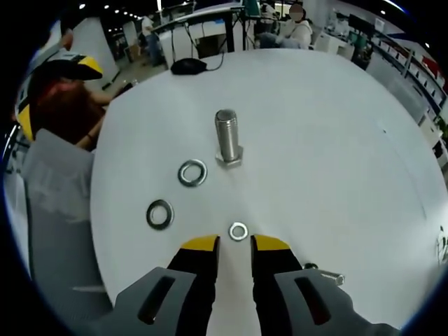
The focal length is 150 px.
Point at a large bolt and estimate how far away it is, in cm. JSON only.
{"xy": [227, 138], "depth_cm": 13.4}
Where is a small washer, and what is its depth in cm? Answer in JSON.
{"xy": [239, 231], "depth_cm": 13.6}
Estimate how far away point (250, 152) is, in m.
0.179
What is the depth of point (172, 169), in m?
0.176
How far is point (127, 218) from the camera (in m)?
0.147
